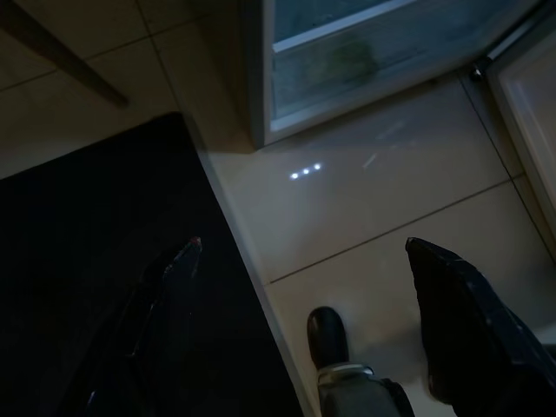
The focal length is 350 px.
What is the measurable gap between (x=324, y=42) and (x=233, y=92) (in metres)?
0.309

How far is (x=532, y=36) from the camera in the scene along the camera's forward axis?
57.9 cm

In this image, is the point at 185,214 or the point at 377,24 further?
the point at 185,214

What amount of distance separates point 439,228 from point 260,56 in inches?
20.22

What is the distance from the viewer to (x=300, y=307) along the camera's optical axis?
0.670 metres

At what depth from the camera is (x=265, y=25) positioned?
1.077 ft

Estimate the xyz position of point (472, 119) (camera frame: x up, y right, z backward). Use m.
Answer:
(0.191, 0.406, -0.726)

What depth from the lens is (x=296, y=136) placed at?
0.707 metres

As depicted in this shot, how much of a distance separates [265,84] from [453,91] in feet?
1.629

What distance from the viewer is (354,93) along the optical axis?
0.643m

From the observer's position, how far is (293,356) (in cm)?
65.9

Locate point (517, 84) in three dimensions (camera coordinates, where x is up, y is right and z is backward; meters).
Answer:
(0.235, 0.445, -0.644)

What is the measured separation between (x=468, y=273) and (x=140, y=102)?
2.447 feet

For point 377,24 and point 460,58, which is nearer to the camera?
point 377,24

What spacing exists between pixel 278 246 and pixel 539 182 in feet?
1.728

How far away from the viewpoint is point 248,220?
68.6 centimetres

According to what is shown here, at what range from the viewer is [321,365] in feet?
2.075

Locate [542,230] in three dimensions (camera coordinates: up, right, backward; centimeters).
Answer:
(-4.1, 53.6, -70.1)

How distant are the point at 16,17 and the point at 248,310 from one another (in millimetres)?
569

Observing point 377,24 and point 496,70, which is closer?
point 377,24

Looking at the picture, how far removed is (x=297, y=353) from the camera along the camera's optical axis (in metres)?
0.660
